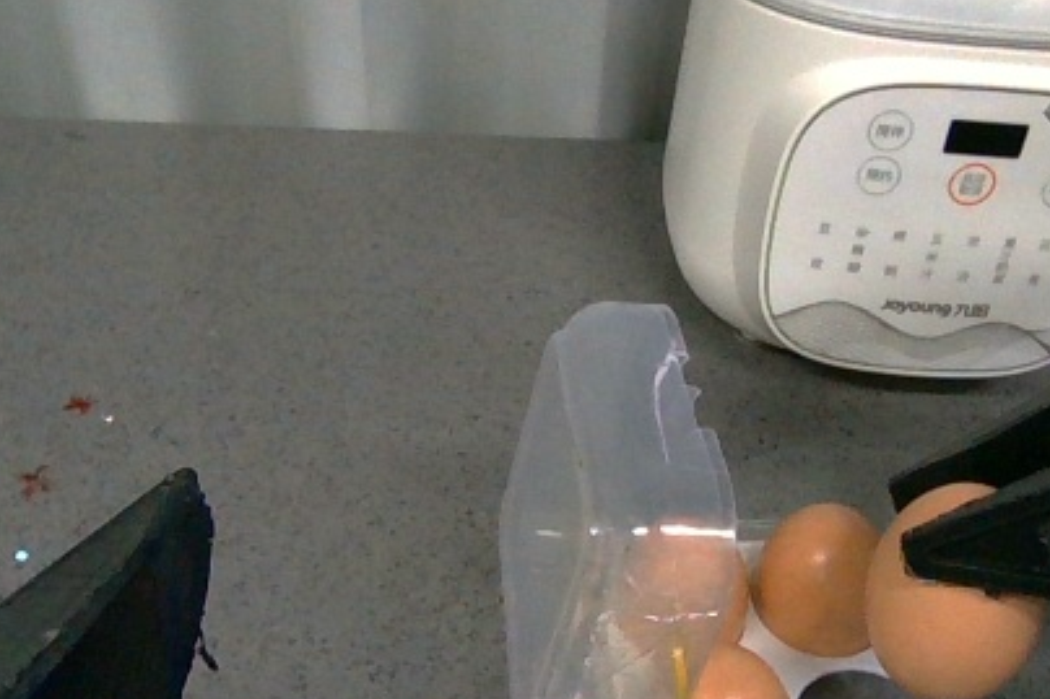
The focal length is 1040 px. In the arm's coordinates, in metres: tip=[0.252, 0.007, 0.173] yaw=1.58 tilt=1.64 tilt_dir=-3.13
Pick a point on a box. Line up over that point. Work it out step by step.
Box: pixel (578, 697)
Spot straight below the gripper: below the image
Error right in the image ≈ 0.004 m
Error up in the image ≈ 0.088 m
Image right, in the arm's axes = (cos(yaw), sin(yaw)) = (cos(1.58), sin(1.58)) = (-0.009, 1.000)
Image up, in the arm's axes = (-sin(yaw), cos(yaw)) = (-1.000, -0.009)
Move = error right * image right + error up * image up = 0.004 * (-0.009, 1.000) + 0.088 * (-1.000, -0.009) = (-0.088, 0.003) m
New position = tip + move = (0.252, 0.007) + (-0.088, 0.003) = (0.164, 0.010) m
Distance to move = sqrt((-0.088)^2 + 0.003^2) = 0.088 m
Already lined up (within 0.02 m)? 0.088 >= 0.02, so no
